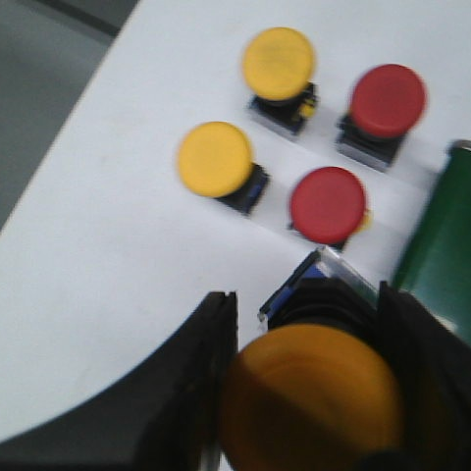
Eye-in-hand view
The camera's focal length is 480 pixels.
**Question:** How much jaw opening does the yellow button at 278,63 require?
[a] 4 cm
[b] 7 cm
**Answer:** [a] 4 cm

**Question:** Tell me if the red button at 389,98 would slide into a 1.5 cm opening without touching the sides.
[a] Yes
[b] No
**Answer:** [b] No

**Question:** the depth at the yellow button at 278,63?
[a] 144 cm
[b] 44 cm
[c] 79 cm
[d] 24 cm
**Answer:** [d] 24 cm

